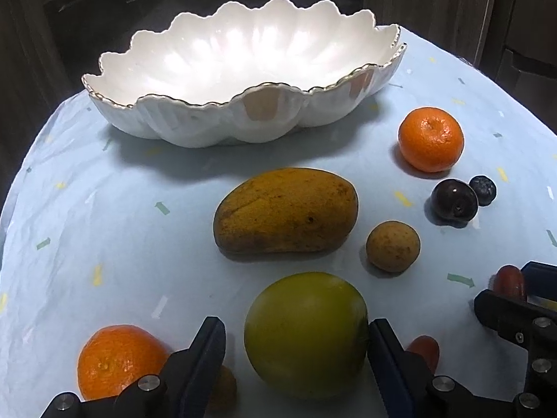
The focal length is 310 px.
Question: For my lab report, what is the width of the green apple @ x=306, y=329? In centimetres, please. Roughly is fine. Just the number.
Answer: 4

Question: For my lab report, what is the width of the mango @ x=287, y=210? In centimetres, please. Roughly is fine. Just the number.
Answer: 4

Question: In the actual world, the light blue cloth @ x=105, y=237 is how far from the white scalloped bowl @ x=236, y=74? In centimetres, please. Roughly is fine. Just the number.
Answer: 22

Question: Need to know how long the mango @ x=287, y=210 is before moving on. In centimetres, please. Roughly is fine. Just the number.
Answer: 7

